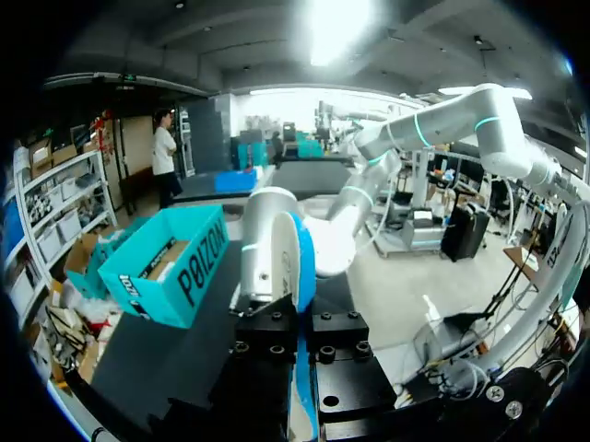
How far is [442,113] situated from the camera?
0.279 meters

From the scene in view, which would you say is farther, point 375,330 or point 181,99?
point 181,99

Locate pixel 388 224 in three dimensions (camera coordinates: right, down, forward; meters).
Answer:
(1.065, -0.020, 2.182)

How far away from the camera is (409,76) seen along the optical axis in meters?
2.936

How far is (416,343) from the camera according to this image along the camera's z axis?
32.63 inches

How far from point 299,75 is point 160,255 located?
4.421 metres

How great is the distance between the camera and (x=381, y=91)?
336.0cm

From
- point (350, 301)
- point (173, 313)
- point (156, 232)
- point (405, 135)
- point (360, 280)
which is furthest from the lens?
point (360, 280)

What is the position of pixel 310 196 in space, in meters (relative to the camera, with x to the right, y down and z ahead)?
(0.068, -0.195, 1.286)

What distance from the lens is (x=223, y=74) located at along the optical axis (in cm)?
333.0

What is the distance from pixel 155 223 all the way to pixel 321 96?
430.7 centimetres

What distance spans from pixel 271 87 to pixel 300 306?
15.275ft

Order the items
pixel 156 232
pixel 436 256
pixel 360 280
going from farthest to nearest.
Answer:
pixel 436 256, pixel 360 280, pixel 156 232

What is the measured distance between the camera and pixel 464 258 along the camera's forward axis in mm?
1666

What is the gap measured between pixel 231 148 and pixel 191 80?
2847mm

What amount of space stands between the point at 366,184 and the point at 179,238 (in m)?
0.734

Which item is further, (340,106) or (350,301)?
(340,106)

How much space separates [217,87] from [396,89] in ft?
13.774

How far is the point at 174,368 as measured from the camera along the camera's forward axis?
0.879ft

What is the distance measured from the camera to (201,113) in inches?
58.35

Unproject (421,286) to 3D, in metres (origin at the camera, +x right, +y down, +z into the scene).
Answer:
(1.065, 0.534, 1.408)

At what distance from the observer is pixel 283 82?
3.449 m

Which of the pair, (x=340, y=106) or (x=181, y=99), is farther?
(x=181, y=99)
